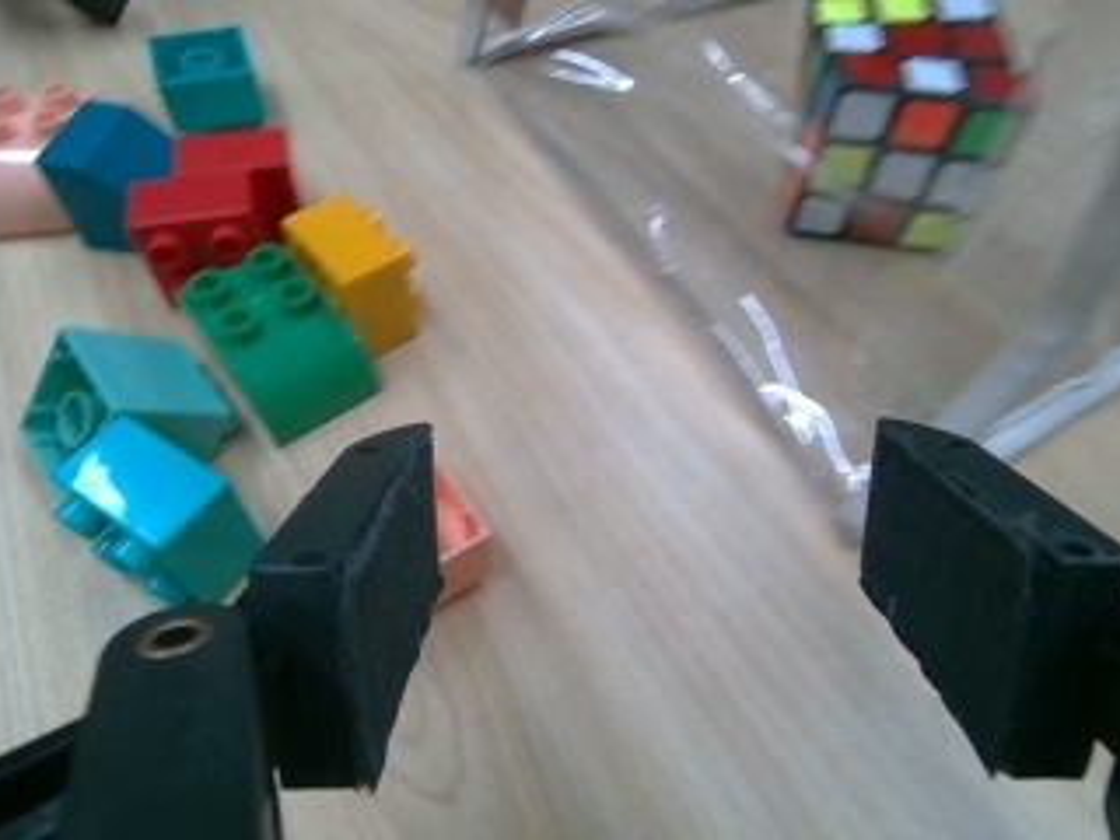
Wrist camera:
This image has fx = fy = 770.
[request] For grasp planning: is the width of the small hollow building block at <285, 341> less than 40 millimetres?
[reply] Yes.
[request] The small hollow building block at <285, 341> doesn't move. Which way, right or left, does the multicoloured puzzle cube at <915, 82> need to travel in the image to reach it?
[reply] Left.
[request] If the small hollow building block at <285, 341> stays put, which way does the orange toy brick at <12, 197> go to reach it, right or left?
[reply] Right.
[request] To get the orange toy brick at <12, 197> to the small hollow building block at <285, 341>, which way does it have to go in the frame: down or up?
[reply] Down.
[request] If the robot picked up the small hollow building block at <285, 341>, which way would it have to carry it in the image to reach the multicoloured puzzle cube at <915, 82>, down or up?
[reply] Up.
